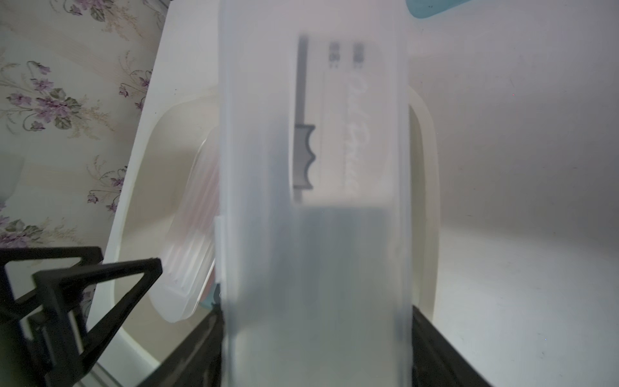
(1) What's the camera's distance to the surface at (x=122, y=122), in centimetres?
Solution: Close to 49.9 centimetres.
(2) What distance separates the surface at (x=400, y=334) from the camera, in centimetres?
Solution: Looks like 7.9 centimetres.
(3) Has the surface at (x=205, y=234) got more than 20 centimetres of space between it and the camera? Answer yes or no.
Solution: Yes
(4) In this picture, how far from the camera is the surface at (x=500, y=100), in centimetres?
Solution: Approximately 19.6 centimetres.
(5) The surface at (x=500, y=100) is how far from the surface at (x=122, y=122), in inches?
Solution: My estimate is 26.7 inches.
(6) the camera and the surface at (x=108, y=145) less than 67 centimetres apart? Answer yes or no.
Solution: Yes
